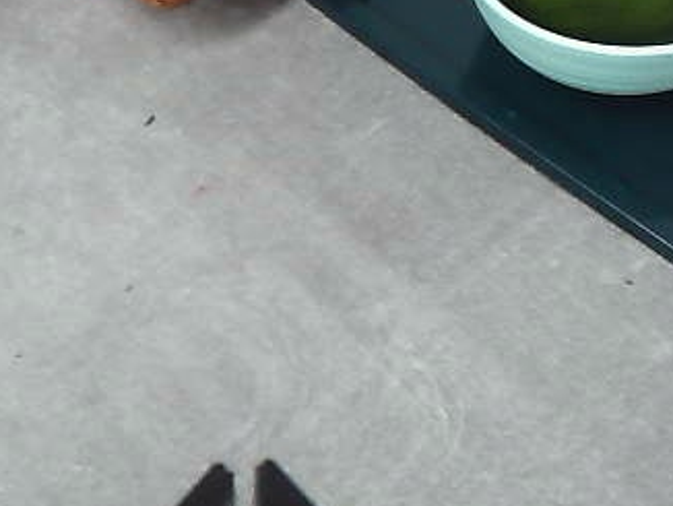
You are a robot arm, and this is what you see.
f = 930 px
Operator: What is the distance between the camera and the spot at pixel (488, 104) in millimetres? Roughly is fine. Answer in JSON.
Robot: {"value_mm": 361}
Operator: What is the distance between the camera and the spot at pixel (370, 428) in millimetres? Roughly is fine. Answer in JSON.
Robot: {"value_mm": 317}
Operator: What is the distance between the camera and the spot at pixel (618, 478) in millimetres? Roughly is fine. Answer in JSON.
Robot: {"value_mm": 300}
Operator: What is the distance between the camera and the spot at pixel (395, 50) in millimetres? Roughly is fine. Answer in JSON.
Robot: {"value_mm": 378}
Operator: What is the distance between the camera and the spot at pixel (368, 335) in millimetres? Roughly is fine. Answer in JSON.
Robot: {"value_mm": 331}
Operator: What is the distance between the camera and the spot at pixel (399, 385) in millimetres? Roughly is fine. Answer in JSON.
Robot: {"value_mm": 322}
Operator: Say the depth of the spot at pixel (444, 412). (in millimetres) Roughly is fine. Answer in JSON.
Robot: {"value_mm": 316}
